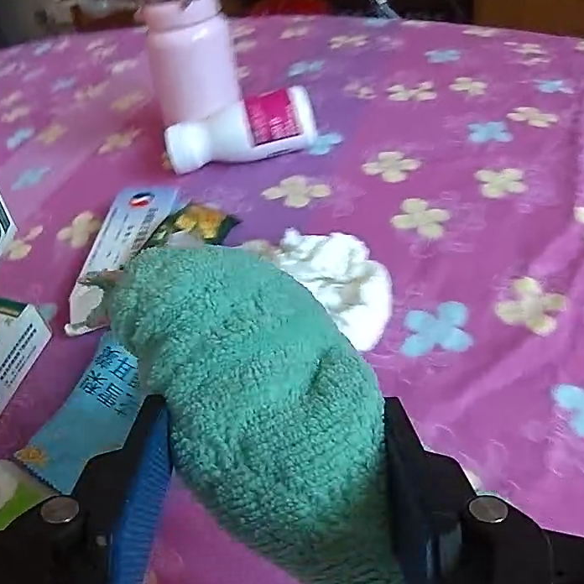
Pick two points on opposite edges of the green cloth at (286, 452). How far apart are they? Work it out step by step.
Actual size ≈ 4.4 cm
Endpoints: (195, 495), (384, 408)
Size in the image = sqrt((384 - 195)^2 + (495 - 408)^2) = 208 px
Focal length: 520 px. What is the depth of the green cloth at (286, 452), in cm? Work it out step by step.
Depth = focal length * actual size / size in the image = 520 * 4.4 / 208 = 11.0 cm
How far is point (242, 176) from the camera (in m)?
0.386
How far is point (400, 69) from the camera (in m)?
0.499
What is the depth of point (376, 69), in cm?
50.5
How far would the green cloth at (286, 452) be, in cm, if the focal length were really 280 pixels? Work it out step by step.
Depth = focal length * actual size / size in the image = 280 * 4.4 / 208 = 5.9 cm
